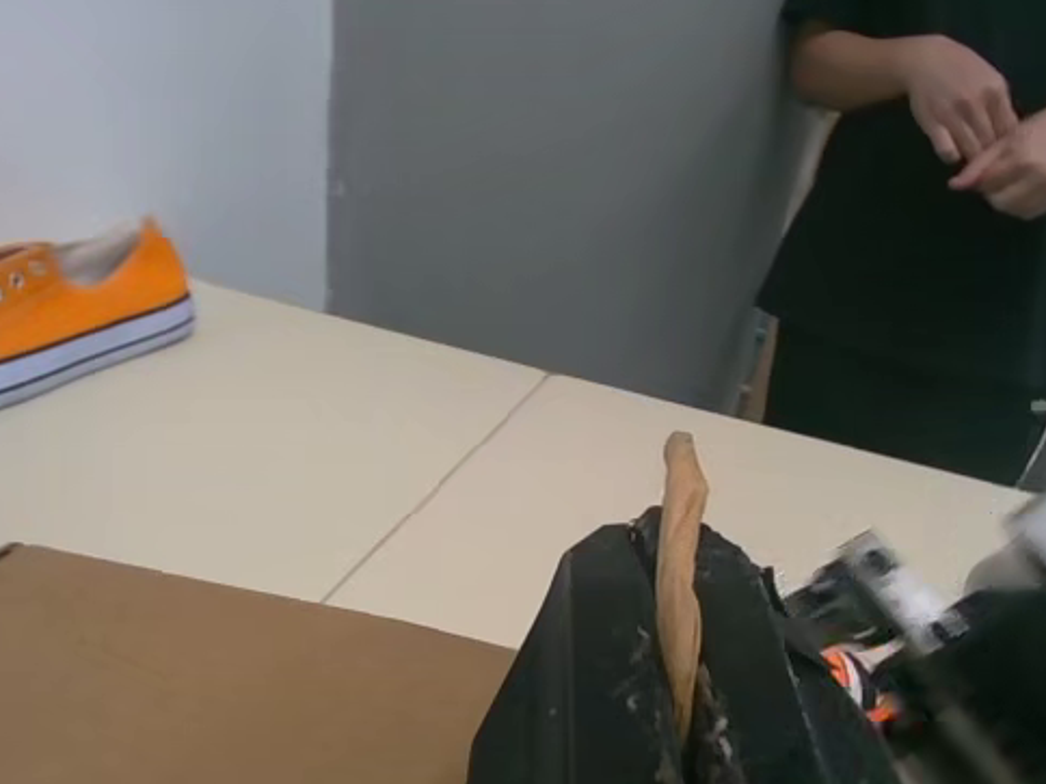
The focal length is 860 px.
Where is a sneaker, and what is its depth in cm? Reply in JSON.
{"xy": [3, 327], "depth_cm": 49.4}
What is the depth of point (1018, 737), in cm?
14.1
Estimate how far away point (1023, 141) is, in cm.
72.9
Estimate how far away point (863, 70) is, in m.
0.829
